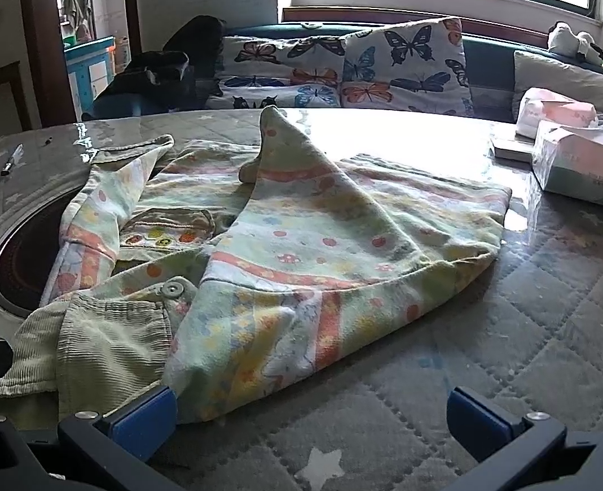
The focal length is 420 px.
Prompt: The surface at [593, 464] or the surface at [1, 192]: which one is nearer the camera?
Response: The surface at [593, 464].

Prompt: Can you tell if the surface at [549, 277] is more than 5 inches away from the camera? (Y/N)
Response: Y

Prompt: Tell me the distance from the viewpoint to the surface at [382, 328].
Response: It's about 8 inches away.

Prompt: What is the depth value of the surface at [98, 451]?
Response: I'd estimate 3 inches.

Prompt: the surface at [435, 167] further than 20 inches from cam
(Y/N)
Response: N

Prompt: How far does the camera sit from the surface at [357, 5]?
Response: Estimated at 91 inches.

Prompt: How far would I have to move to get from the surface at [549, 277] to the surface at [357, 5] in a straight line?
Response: Just about 102 inches.

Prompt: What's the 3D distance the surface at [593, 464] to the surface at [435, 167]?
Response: Roughly 15 inches.

